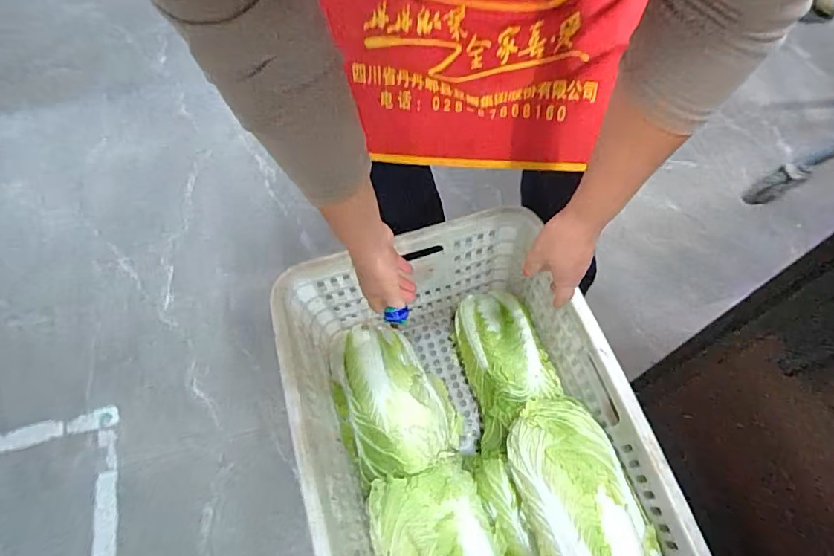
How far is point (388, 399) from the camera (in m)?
0.792
